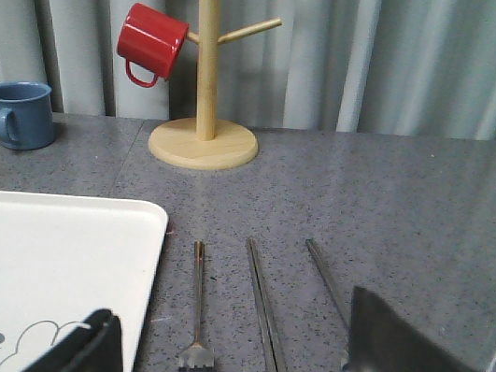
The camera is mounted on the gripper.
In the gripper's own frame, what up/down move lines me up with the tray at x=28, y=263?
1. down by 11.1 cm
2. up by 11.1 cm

1. down by 11.1 cm

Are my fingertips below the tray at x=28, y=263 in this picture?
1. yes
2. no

1. yes

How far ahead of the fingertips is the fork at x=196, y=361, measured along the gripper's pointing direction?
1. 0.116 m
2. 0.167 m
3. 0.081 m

2. 0.167 m

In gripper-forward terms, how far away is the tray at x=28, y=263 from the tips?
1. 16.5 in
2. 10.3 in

2. 10.3 in

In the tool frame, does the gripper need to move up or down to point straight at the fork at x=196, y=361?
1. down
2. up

1. down

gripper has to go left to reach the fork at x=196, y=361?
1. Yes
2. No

1. Yes

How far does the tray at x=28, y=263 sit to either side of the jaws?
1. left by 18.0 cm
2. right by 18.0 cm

1. left by 18.0 cm

